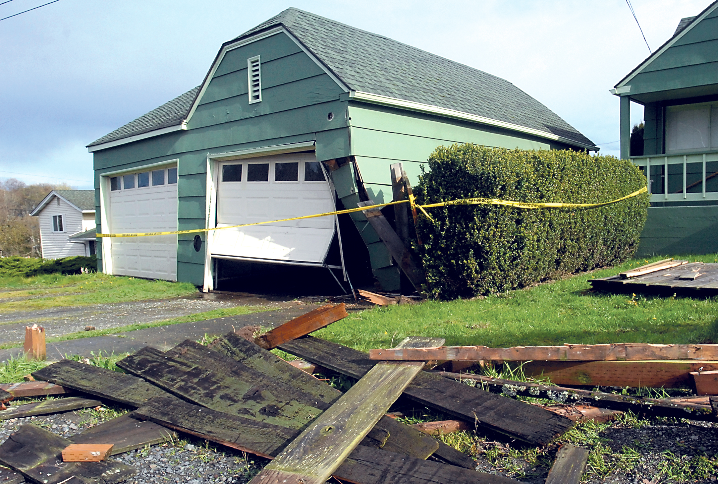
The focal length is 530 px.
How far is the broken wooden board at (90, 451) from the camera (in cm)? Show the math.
Endpoints: (61, 452), (110, 452)
True span ≈ 28.2 cm
Apparent span = 110 − 61 = 49 px
Depth = focal length × true span / apparent span = 530 × 28.2 / 49 = 305.0 cm
